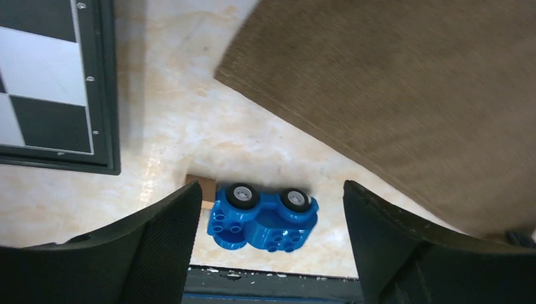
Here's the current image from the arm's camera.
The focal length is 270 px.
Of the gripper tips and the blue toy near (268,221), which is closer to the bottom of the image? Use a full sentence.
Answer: The blue toy near (268,221) is nearer the bottom of the image than the gripper tips.
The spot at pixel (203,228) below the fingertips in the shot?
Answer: Yes.
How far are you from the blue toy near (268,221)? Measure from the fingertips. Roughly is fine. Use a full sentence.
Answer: The straight-line distance between the gripper tips and the blue toy near (268,221) is 9cm.
